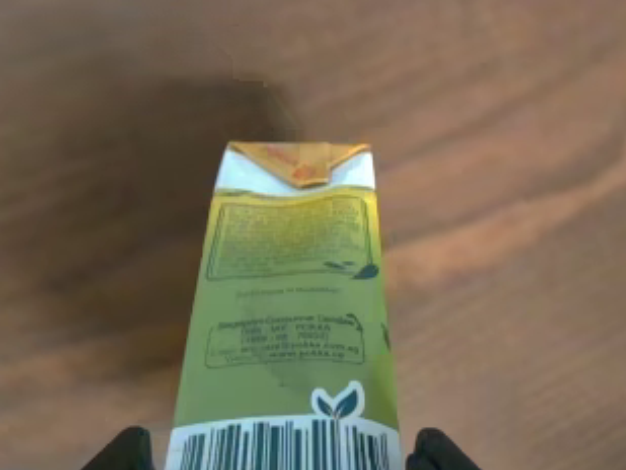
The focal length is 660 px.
Input: Can you tell how far pixel (35, 333) is from the camera? (Unit: cm)
Output: Depth: 20.1 cm.
Input: Calculate the distance from pixel (580, 39) to pixel (462, 211). (Unit: cm)
Output: I get 9.1 cm.
Input: Is pixel (150, 274) further away from the camera than pixel (485, 171)?
Output: no
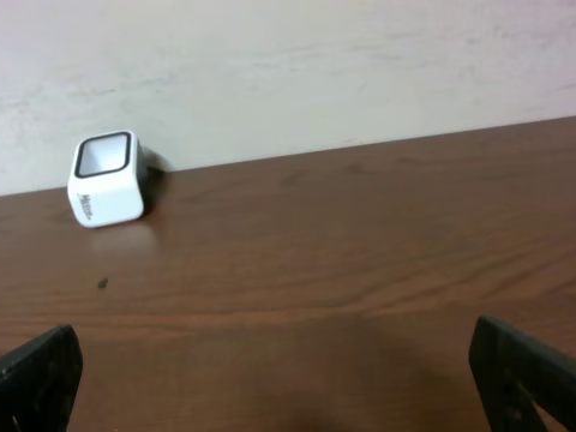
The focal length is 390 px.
Input: Can you tell how far pixel (120, 281) is from the camera? (Unit: cm)
Output: Depth: 39.6 cm.
Input: Calculate the distance from pixel (235, 347) to pixel (73, 52). (Unit: cm)
Output: I get 47.3 cm.
Input: Is pixel (319, 340) further away from the camera than pixel (73, 52)?
Output: no
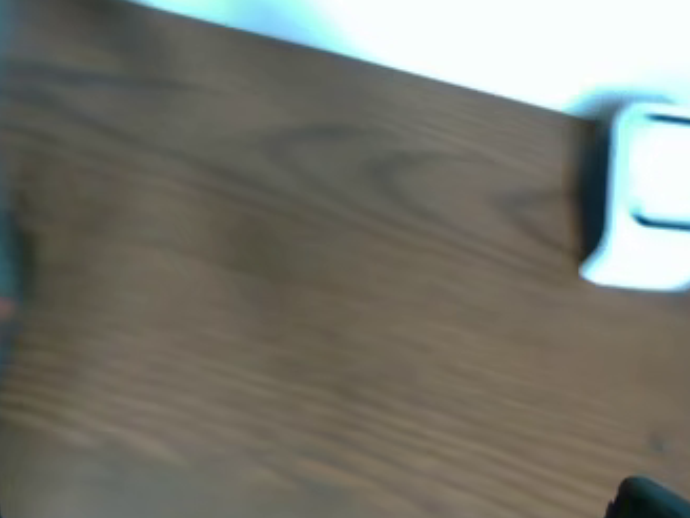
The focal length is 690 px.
Input: Can you tell how far pixel (209, 325) is from the camera? (Unit: cm)
Output: Depth: 48.1 cm.
Input: Calculate the distance from pixel (131, 211) to pixel (22, 432). (Unit: cm)
Output: I get 17.2 cm.
Input: Is pixel (131, 211) further away from the camera than pixel (22, 432)?
Output: yes
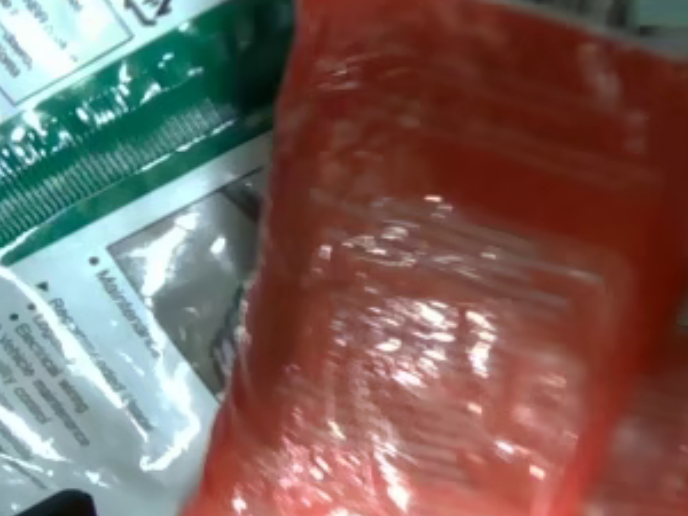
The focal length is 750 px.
Input: Can you tell how far pixel (95, 42) is from the camera? (Unit: cm)
Output: Depth: 11.7 cm.
Input: Calculate the distance from pixel (202, 168) to pixel (581, 8). (Unit: cm)
Output: I get 6.4 cm.
Input: Is pixel (202, 168) further away from the camera than pixel (574, 393)?
Output: yes
